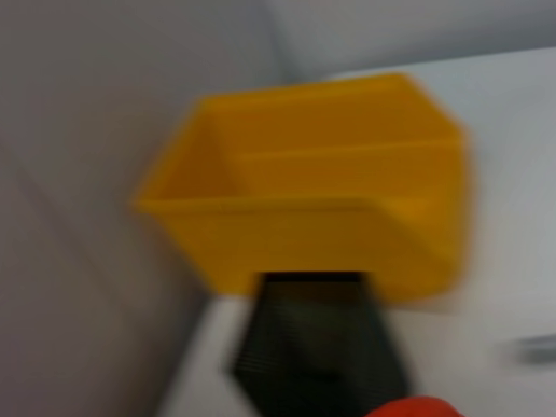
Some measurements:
Question: In the actual world, the point at (477, 17) is how far from the point at (531, 11)? (Unit: centimeters)
Answer: 5.6 centimetres.

Question: Tell me whether the point at (454, 384) is closer to the camera than the point at (227, 125). Answer yes or no.
Answer: Yes.

Question: What depth would a depth sensor at the camera report for the point at (391, 115)? (Unit: centimeters)
Answer: 51.1 centimetres.

Question: How much more remote from the camera is the point at (518, 42) than the point at (551, 126)? (Unit: centimeters)
Answer: 18.7 centimetres.

